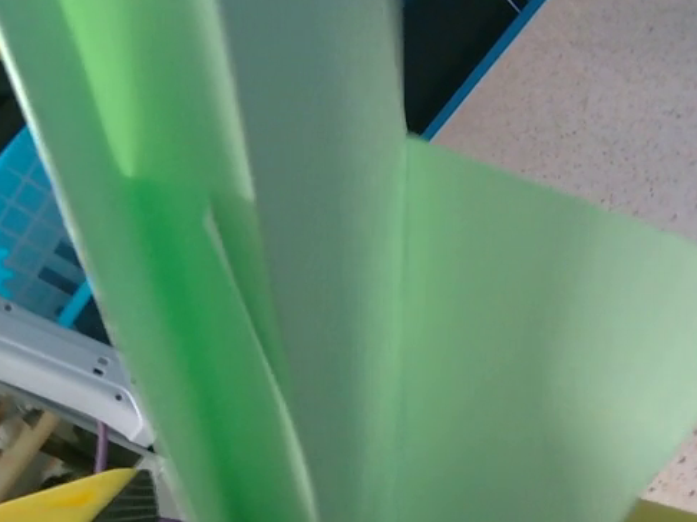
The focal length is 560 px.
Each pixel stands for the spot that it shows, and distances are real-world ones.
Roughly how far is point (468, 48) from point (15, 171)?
0.59m

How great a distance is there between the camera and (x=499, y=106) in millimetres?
647

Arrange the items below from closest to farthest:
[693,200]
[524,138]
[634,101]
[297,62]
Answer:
[297,62] → [693,200] → [634,101] → [524,138]

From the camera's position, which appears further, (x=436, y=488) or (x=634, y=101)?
(x=634, y=101)

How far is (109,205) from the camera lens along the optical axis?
48mm

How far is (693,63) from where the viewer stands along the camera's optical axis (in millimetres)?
450

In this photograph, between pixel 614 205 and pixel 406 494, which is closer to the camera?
pixel 406 494

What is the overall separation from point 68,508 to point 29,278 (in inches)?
26.77

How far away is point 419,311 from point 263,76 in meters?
0.03

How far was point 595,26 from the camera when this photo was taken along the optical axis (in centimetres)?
59.0

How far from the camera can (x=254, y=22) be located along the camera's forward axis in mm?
46

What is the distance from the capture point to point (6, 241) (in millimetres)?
622

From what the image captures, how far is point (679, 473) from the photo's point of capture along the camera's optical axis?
28.6 cm

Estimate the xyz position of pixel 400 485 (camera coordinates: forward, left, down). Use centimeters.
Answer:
(6.0, -0.6, 2.4)

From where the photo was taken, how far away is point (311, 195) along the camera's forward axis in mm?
50

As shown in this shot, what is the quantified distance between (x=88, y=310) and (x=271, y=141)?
0.76 metres

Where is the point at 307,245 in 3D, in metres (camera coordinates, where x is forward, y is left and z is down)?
(0.050, 0.004, -0.001)

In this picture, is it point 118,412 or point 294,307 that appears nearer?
point 294,307

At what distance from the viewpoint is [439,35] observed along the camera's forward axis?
761mm

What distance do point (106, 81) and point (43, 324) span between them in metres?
0.45

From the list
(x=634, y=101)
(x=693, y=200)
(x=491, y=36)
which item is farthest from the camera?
(x=491, y=36)

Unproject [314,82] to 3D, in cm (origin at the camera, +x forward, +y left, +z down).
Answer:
(5.0, 0.3, -1.6)

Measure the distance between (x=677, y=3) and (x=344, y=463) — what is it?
588 millimetres
